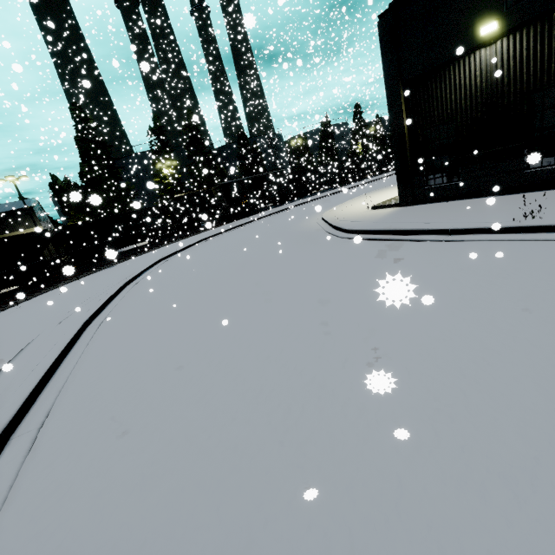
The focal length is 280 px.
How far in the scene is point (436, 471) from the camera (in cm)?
239

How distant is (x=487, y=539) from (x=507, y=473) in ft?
1.88

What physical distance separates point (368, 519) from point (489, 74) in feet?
43.8

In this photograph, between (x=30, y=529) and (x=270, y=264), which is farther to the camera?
(x=270, y=264)

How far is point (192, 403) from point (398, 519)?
2.90 m

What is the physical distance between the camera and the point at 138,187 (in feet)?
148

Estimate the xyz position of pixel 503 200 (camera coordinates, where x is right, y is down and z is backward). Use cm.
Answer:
(789, -268, -970)

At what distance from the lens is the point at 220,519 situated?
97.3 inches

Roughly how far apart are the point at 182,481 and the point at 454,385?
3183mm

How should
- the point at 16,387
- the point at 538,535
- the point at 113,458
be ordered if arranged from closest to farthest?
the point at 538,535, the point at 113,458, the point at 16,387

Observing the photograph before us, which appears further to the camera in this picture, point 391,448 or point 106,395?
point 106,395

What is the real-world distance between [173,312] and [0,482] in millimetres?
5013

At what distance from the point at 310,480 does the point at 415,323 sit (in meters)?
3.01

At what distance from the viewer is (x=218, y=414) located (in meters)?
3.71

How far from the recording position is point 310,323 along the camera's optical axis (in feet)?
17.8

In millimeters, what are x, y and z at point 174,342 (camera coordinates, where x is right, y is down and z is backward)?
(-2304, 1468, -6223)

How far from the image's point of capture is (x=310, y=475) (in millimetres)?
2637

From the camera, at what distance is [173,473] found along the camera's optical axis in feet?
9.96

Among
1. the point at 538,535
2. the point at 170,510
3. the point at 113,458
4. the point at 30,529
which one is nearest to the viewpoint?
the point at 538,535

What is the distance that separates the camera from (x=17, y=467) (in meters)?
3.66

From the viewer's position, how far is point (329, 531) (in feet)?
7.17

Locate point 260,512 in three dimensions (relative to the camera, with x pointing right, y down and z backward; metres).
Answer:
(-0.15, 2.07, -2.45)

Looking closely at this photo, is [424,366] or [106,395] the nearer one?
[424,366]
